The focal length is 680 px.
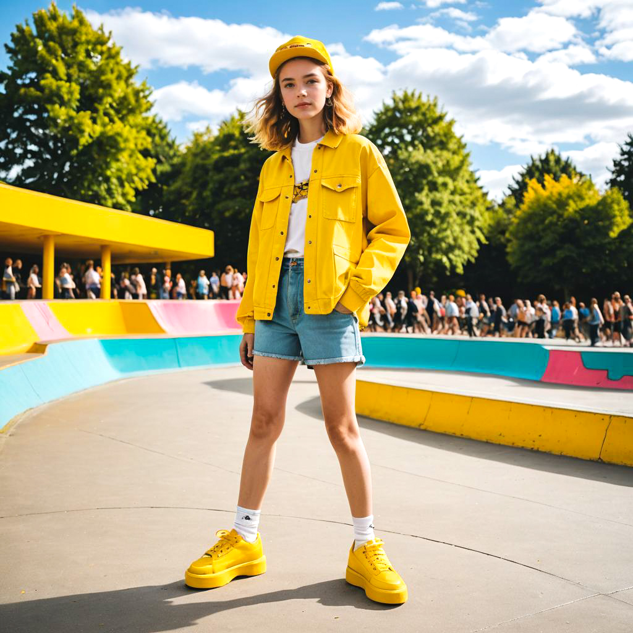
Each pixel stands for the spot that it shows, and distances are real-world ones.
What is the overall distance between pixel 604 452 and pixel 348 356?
12.7 ft

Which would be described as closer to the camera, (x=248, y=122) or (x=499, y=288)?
(x=248, y=122)

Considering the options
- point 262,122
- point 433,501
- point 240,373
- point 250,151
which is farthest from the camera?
point 250,151

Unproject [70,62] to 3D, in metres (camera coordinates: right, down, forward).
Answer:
(-12.49, -12.93, 34.62)

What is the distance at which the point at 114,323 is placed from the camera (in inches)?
793

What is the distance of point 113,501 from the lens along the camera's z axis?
420cm

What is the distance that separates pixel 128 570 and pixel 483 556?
1.64 metres

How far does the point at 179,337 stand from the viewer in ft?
53.5

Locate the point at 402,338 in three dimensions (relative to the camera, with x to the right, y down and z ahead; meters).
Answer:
(2.29, 0.58, 18.08)

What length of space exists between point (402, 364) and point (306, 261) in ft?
49.7

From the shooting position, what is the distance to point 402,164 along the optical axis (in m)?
38.9

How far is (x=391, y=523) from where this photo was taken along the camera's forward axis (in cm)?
380

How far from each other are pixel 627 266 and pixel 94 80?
33038 millimetres

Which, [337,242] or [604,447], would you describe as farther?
[604,447]

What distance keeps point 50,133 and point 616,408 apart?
31973 millimetres

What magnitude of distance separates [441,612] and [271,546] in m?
1.05

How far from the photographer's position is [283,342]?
2.90m

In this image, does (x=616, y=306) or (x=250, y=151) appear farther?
(x=250, y=151)

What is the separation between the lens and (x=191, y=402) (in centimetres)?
927

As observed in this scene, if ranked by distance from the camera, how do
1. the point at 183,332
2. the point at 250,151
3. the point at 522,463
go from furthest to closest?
the point at 250,151 > the point at 183,332 > the point at 522,463

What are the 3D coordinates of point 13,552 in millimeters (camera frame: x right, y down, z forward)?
(-1412, 1098, 3172)

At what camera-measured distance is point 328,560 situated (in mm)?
3143

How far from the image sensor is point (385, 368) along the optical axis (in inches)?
666
